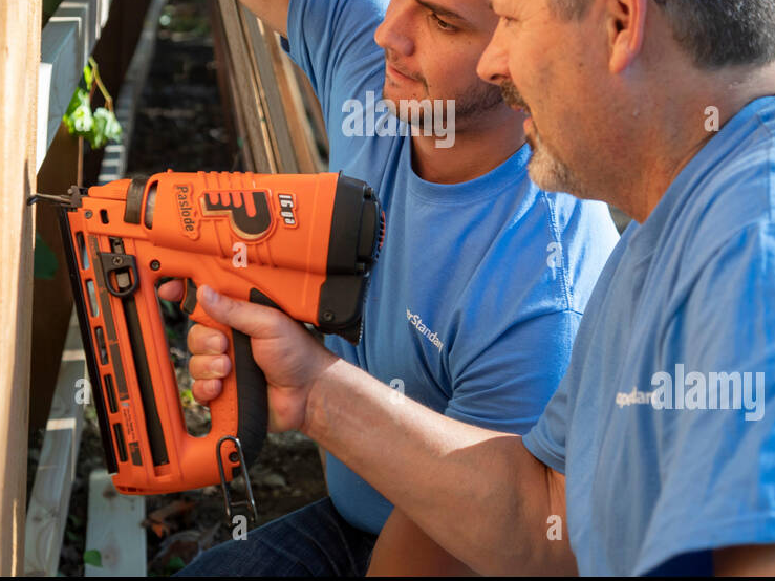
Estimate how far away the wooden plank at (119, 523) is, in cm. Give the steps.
Edge pixels: (102, 470), (101, 576)
Physical size ≈ 27.8 cm
Size in pixels = √((102 - 101)² + (576 - 470)²) = 106 px
Focal length ≈ 1260 px
Depth = focal length × physical size / size in pixels = 1260 × 27.8 / 106 = 330.5 cm
